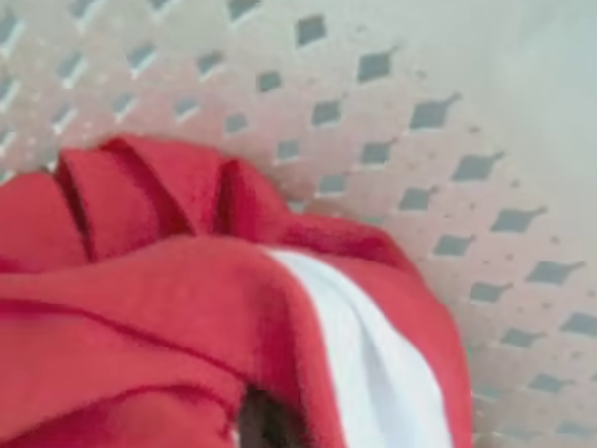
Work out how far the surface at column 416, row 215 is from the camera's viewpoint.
The camera is 13cm from the surface at column 416, row 215.
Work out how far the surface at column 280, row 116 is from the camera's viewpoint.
The camera is 12cm from the surface at column 280, row 116.
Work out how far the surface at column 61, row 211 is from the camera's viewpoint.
The camera is 11cm from the surface at column 61, row 211.
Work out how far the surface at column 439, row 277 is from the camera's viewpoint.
The camera is 13cm from the surface at column 439, row 277.
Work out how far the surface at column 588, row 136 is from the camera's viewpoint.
The camera is 10cm from the surface at column 588, row 136.
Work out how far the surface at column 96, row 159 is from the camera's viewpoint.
The camera is 11cm from the surface at column 96, row 159.
